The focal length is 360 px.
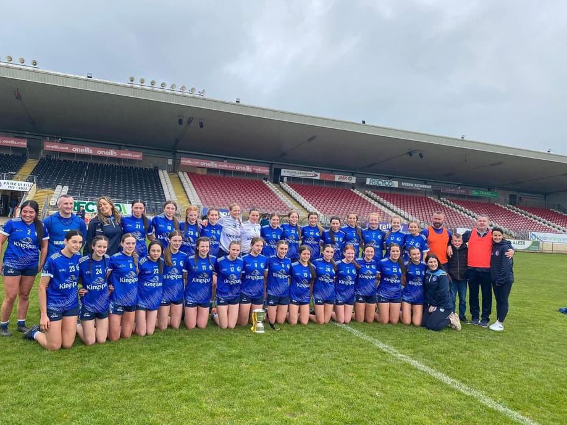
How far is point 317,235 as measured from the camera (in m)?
6.64

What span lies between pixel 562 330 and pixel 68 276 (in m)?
7.35

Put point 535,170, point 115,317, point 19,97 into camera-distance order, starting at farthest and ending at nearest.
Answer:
point 535,170, point 19,97, point 115,317

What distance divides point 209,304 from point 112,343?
4.39 ft

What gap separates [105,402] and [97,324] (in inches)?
60.0

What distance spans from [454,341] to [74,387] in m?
4.70

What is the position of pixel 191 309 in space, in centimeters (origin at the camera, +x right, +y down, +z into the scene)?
(-127, 134, 501)

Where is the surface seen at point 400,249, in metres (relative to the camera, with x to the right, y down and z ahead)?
(2.04, 0.65, 6.39)

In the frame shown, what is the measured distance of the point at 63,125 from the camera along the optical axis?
2359 cm

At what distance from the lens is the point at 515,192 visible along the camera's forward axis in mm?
40454

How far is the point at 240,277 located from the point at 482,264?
3.96m

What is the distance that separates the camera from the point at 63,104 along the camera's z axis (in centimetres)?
1923

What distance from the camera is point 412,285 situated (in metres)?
5.94

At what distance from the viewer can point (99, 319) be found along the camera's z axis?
4260 millimetres

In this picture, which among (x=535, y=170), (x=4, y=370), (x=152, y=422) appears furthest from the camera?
(x=535, y=170)

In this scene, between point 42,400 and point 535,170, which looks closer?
point 42,400

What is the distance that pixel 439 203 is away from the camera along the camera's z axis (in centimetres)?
3512

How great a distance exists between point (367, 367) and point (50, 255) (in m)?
3.73

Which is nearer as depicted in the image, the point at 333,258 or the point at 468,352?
the point at 468,352

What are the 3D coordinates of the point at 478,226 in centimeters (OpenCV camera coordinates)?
(322, 23, 607)

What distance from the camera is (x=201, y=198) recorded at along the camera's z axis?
25.2 meters

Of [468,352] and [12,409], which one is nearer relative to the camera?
[12,409]

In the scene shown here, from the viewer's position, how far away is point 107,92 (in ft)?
56.2
